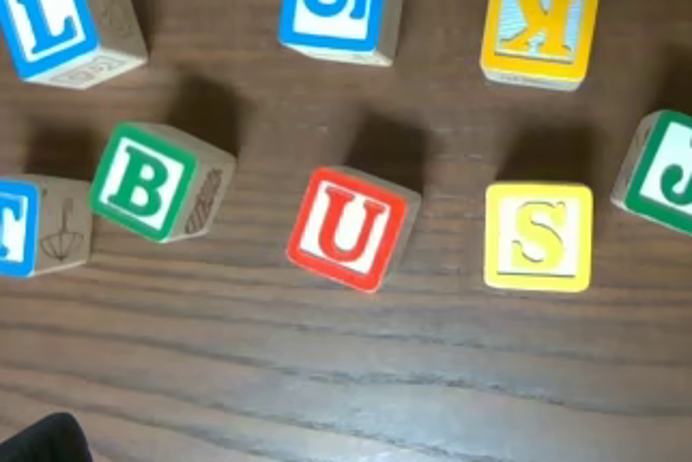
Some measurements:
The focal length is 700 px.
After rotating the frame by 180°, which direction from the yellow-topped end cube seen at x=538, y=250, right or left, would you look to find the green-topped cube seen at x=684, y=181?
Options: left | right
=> left
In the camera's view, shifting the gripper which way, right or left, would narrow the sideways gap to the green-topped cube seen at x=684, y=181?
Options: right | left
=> right
